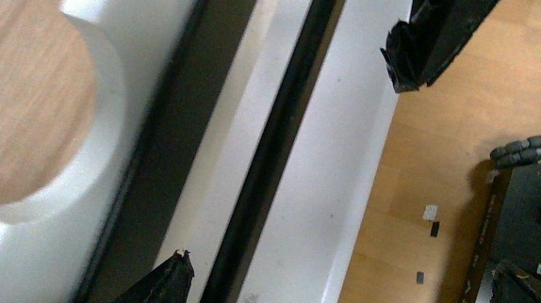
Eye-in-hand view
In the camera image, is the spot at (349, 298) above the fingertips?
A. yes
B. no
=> B. no
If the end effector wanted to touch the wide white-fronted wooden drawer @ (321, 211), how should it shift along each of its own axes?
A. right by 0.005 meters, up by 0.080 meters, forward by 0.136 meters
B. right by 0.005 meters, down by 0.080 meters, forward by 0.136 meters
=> B. right by 0.005 meters, down by 0.080 meters, forward by 0.136 meters
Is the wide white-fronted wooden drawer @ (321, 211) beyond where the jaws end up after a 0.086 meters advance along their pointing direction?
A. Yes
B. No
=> A. Yes
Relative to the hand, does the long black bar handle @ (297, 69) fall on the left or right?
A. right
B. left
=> B. left
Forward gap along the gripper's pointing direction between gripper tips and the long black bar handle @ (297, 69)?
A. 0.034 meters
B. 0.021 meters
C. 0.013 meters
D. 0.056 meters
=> A. 0.034 meters
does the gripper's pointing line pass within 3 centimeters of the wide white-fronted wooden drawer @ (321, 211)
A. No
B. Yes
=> A. No
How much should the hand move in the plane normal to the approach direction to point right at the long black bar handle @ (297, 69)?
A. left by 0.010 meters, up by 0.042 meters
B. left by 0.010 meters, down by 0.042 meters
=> A. left by 0.010 meters, up by 0.042 meters
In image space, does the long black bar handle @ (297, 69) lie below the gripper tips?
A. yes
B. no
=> B. no
